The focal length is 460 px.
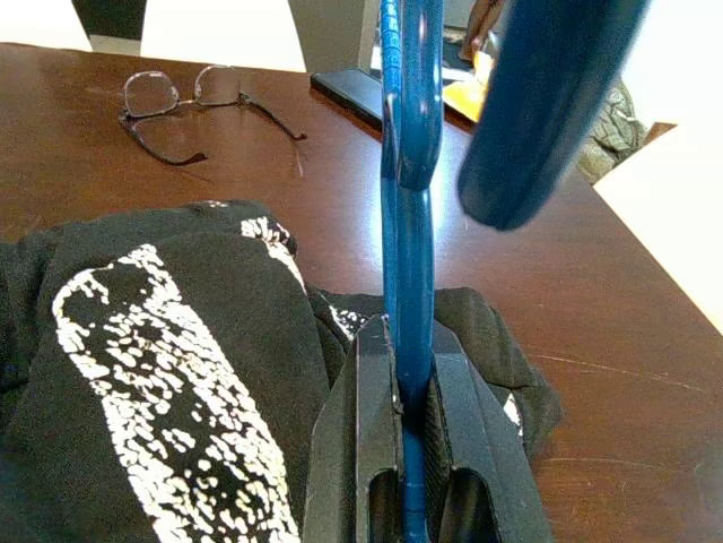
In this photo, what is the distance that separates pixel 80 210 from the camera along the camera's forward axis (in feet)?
1.067

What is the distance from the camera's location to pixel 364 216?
36.4 centimetres

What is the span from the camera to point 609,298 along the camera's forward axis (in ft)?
1.106

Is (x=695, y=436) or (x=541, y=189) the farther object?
(x=695, y=436)

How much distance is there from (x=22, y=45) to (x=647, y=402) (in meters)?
0.746

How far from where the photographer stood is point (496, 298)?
314 millimetres

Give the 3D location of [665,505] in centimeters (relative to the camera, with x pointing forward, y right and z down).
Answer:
(21.4, 14.3, 11.5)

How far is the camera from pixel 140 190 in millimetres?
353

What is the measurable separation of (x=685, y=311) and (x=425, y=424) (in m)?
0.351

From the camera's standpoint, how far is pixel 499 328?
0.278 m

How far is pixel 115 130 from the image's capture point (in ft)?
1.386

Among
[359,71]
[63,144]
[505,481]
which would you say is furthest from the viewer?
[359,71]

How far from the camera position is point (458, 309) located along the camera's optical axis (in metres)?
0.279

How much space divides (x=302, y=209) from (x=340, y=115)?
200mm

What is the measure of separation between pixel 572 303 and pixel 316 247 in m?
0.186

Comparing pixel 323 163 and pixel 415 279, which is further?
pixel 323 163

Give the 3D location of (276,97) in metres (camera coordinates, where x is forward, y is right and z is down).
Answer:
(0.532, -0.101, -0.192)

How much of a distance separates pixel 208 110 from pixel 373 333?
1.504 feet

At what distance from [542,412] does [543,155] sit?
0.214 metres

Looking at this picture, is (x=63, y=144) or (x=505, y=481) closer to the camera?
(x=505, y=481)

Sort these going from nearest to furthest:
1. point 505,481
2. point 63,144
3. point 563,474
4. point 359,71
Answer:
point 505,481 → point 563,474 → point 63,144 → point 359,71

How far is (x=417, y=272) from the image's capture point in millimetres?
74

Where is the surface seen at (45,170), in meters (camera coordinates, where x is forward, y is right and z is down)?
(0.359, -0.251, -0.073)
